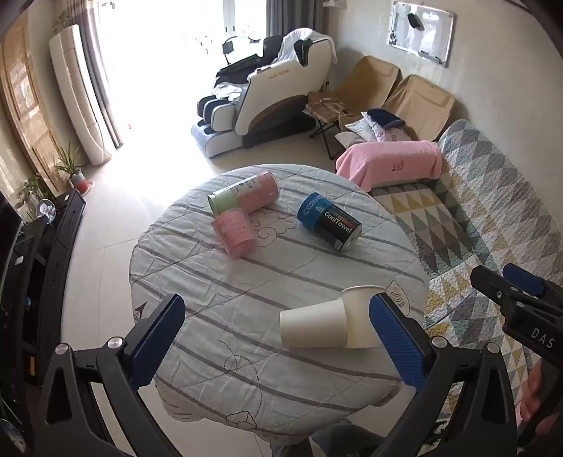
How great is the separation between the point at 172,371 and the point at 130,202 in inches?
65.31

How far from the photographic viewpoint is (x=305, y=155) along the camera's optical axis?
1.854 metres

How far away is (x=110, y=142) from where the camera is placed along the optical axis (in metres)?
1.877

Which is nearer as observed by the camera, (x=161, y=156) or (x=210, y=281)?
(x=210, y=281)

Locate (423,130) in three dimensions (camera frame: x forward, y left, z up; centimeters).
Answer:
(116.0, -94.2, 64.8)

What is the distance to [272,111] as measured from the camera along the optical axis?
5.541 ft

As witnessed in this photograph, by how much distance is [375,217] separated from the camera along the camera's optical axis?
18.20 inches

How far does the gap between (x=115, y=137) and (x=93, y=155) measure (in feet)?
1.295

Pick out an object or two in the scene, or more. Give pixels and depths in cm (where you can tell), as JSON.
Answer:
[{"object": "quilted sofa", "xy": [491, 217]}, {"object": "pink-green canister", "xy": [244, 197], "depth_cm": 41.5}, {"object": "dark TV cabinet", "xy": [45, 268]}, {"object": "round cloth-covered table", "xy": [215, 282], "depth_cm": 36.5}, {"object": "pink towel", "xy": [389, 164], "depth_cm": 92.9}, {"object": "blue-black CoolTowel can", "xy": [329, 222], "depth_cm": 38.5}]

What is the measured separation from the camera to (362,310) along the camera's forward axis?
28.2 cm

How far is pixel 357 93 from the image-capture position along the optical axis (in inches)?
65.05

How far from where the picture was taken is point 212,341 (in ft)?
0.981

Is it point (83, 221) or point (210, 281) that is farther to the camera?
point (83, 221)

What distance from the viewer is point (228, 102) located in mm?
1585

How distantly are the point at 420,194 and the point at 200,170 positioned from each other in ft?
5.239

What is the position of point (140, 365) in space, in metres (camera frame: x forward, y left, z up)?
(0.060, 0.053, -0.051)

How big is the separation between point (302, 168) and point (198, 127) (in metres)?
1.666

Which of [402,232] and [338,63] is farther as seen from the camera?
[338,63]
